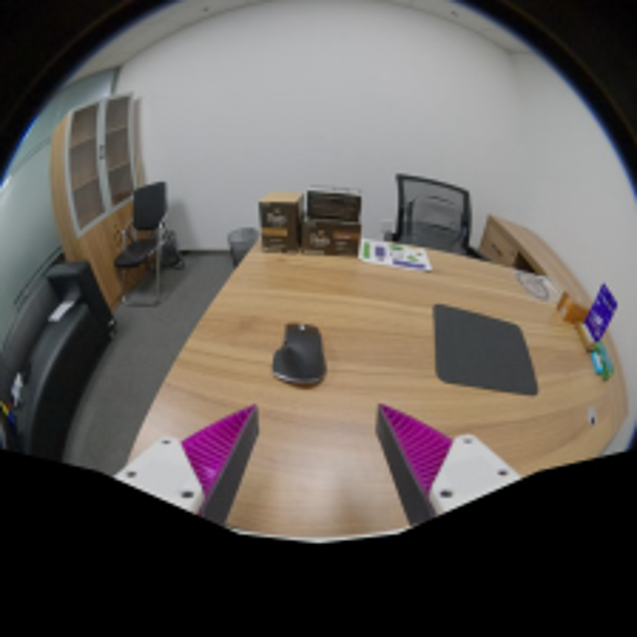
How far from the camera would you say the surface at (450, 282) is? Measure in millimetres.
Approx. 576 mm.
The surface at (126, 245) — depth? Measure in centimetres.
Approx. 156.0 cm.
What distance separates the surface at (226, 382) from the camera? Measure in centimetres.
Approx. 35.5 cm.
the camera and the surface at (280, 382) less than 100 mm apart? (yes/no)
No.
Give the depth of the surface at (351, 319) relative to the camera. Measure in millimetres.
Approx. 466 mm.
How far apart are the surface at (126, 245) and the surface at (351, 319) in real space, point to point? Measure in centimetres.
Approx. 210.5 cm.
